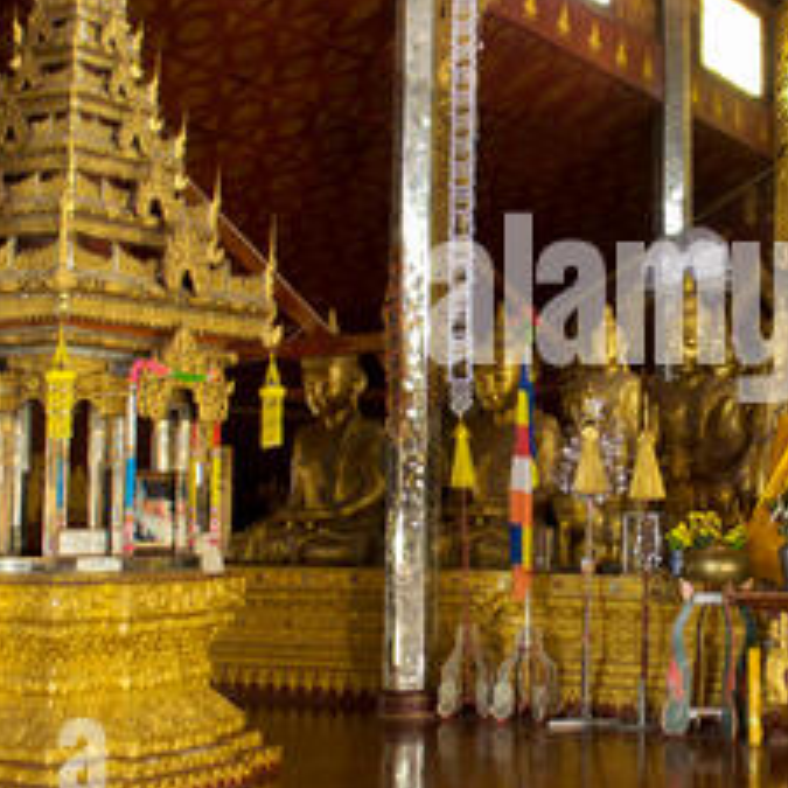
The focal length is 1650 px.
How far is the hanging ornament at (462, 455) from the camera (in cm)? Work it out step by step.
Endpoints: (462, 420), (462, 491)
True size ≈ 35.3 cm
Size in the image = 491 - 420 = 71 px
Distance from the camera = focal length * true size / size in the image = 1650 * 35.3 / 71 = 820.4 cm
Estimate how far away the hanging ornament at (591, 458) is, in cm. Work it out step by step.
Endpoints: (595, 427), (584, 497)
True size ≈ 34.6 cm
Size in the image = sqrt((595 - 584)^2 + (497 - 427)^2) = 71 px
Distance from the camera = focal length * true size / size in the image = 1650 * 34.6 / 71 = 804.1 cm
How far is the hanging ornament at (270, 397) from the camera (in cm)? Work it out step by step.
Endpoints: (271, 354), (271, 450)
True size ≈ 37.7 cm
Size in the image = 450 - 354 = 96 px
Distance from the camera = focal length * true size / size in the image = 1650 * 37.7 / 96 = 648.0 cm
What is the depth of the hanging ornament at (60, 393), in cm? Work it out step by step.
Endpoints: (61, 332), (61, 441)
True size ≈ 37.2 cm
Size in the image = 441 - 332 = 109 px
Distance from the camera = focal length * true size / size in the image = 1650 * 37.2 / 109 = 563.1 cm
